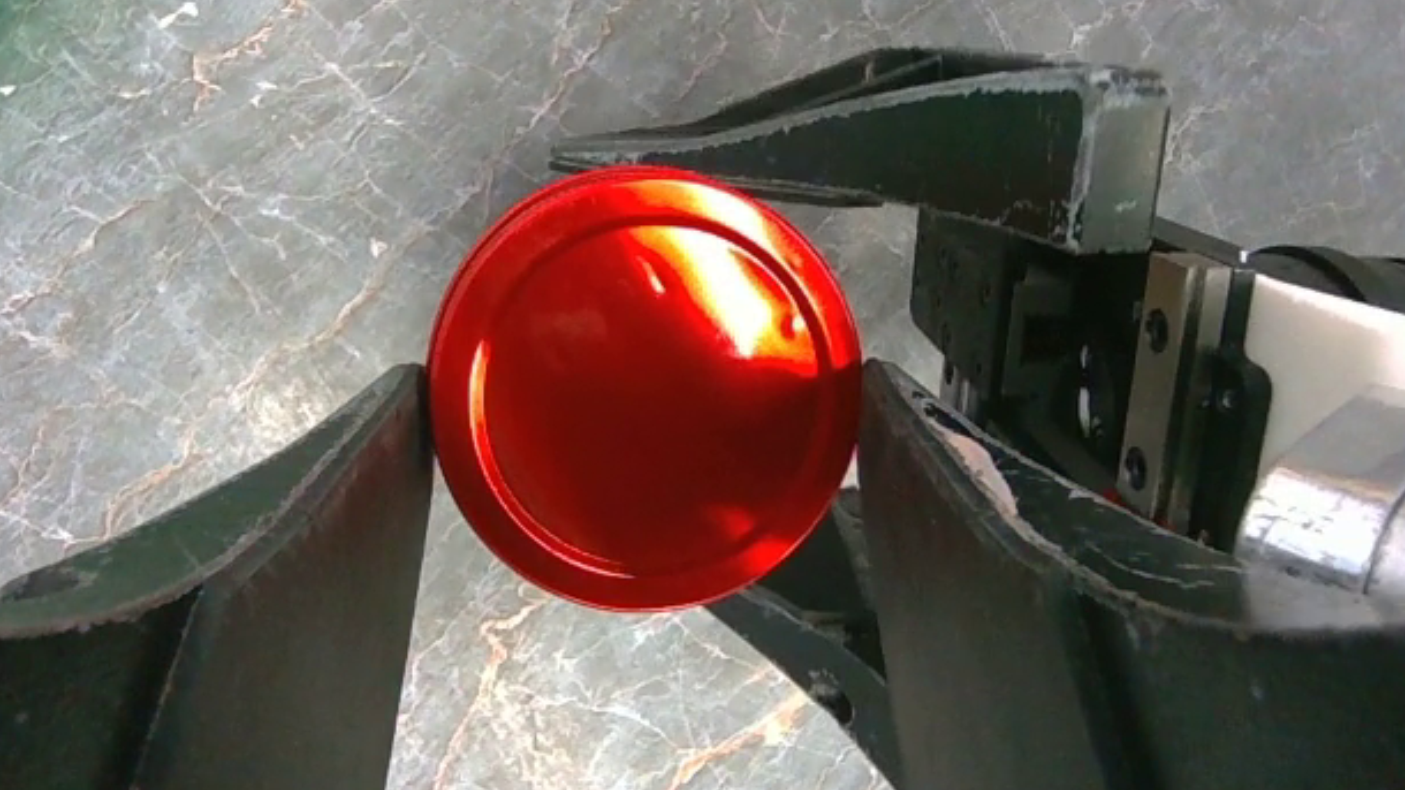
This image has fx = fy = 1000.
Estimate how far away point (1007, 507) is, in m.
0.09
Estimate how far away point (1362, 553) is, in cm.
9.6
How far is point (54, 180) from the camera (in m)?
0.24
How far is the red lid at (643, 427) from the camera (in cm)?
13.7
